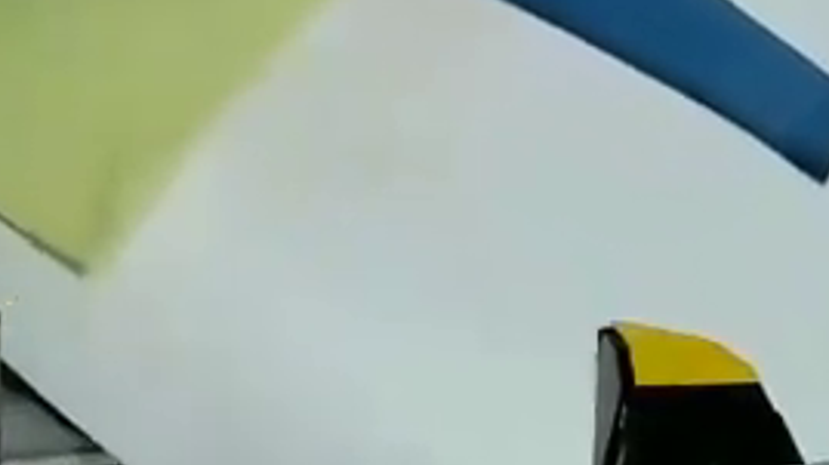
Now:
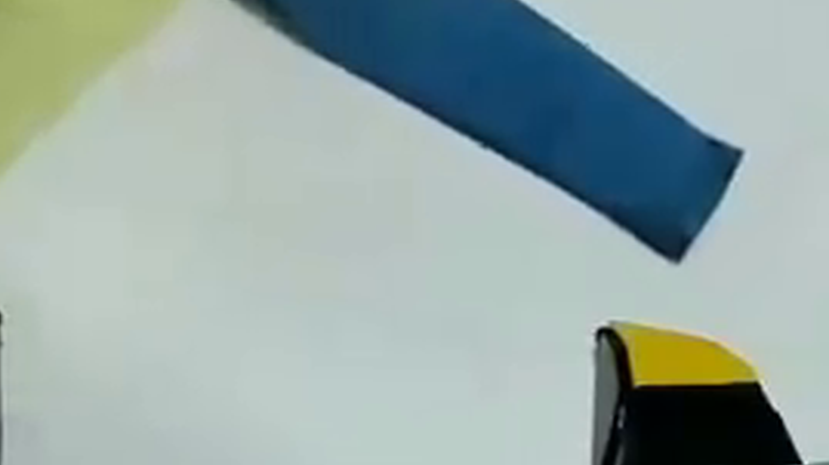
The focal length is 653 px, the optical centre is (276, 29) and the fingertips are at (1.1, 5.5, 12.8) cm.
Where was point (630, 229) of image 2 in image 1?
[780, 152]
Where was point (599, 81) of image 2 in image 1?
[738, 25]
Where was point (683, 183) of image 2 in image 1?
[818, 117]
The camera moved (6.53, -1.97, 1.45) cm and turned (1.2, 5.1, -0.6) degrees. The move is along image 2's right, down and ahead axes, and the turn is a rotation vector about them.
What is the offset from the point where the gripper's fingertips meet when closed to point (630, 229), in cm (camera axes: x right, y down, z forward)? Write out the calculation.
In image 1: (780, 152)
Lens distortion: too large to triangulate
Depth ≈ 24.4 cm
Right of the camera ≈ 15.3 cm
Down from the camera ≈ 8.7 cm
Offset = (right, down, depth) - fingertips = (15.3, 8.7, 24.4) - (1.1, 5.5, 12.8) = (14.2, 3.2, 11.6) cm
Between the fingers? no
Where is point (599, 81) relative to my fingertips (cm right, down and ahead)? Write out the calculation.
In image 1: (738, 25)
Lens distortion: too large to triangulate
Depth ≈ 31.0 cm
Right of the camera ≈ 16.8 cm
Down from the camera ≈ 2.7 cm
Offset = (right, down, depth) - fingertips = (16.8, 2.7, 31.0) - (1.1, 5.5, 12.8) = (15.7, -2.8, 18.2) cm
Between the fingers? no
